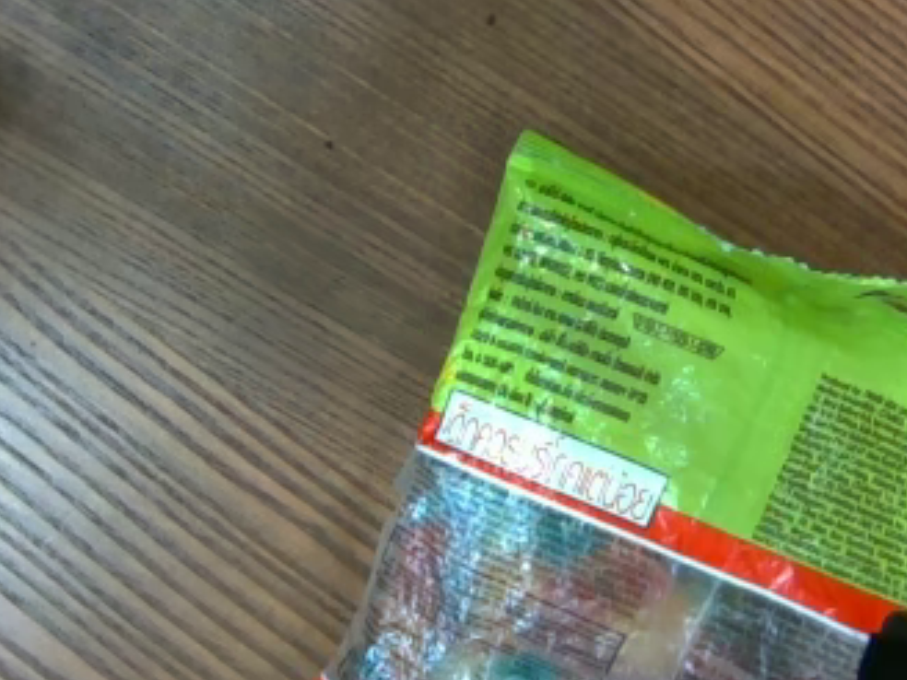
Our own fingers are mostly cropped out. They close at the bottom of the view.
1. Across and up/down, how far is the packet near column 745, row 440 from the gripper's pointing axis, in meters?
Shift 0.068 meters to the right and 0.028 meters down.
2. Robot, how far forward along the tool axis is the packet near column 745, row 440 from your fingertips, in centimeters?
Still 8.9 centimeters.
